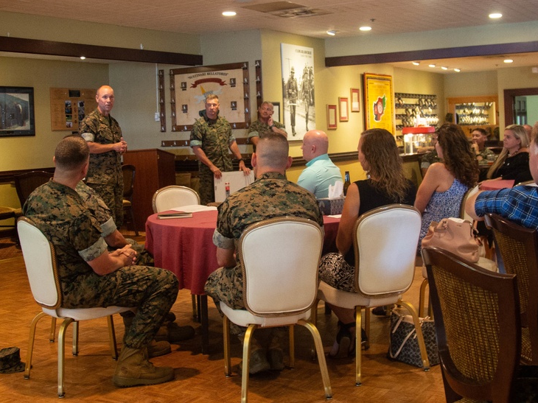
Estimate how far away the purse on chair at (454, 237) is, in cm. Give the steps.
Edges: (422, 238), (480, 256)
Actual size ≈ 34.8 cm
Size in the image = √((480 − 422)² + (256 − 238)²) = 61 px
Focal length ≈ 710 px
Depth = focal length × actual size ÷ size in the image = 710 × 34.8 ÷ 61 = 405.0 cm
